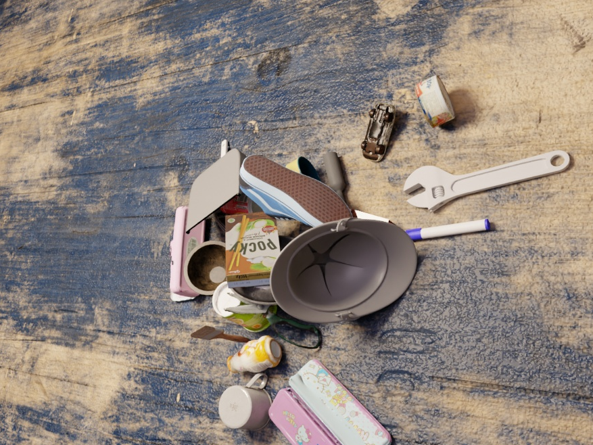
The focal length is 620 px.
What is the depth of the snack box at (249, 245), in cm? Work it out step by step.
Opposite edges: (252, 212), (252, 286)
Physical span ≈ 14.0 cm
Apparent span = 286 - 212 = 74 px
Distance from the camera = focal length · physical span / apparent span = 620 · 14.0 / 74 = 117.3 cm
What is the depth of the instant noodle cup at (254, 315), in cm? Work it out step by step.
Opposite edges: (212, 296), (270, 323)
Physical span ≈ 12.8 cm
Apparent span = √((270 - 212)² + (323 - 296)²) = 64 px
Distance from the camera = focal length · physical span / apparent span = 620 · 12.8 / 64 = 124.0 cm
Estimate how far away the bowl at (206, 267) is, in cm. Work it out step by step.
Opposite edges: (206, 241), (206, 295)
Physical span ≈ 11.6 cm
Apparent span = 295 - 241 = 54 px
Distance from the camera = focal length · physical span / apparent span = 620 · 11.6 / 54 = 133.2 cm
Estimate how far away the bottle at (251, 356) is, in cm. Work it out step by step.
Opposite edges: (227, 366), (281, 347)
Physical span ≈ 11.3 cm
Apparent span = √((281 - 227)² + (366 - 347)²) = 57 px
Distance from the camera = focal length · physical span / apparent span = 620 · 11.3 / 57 = 122.9 cm
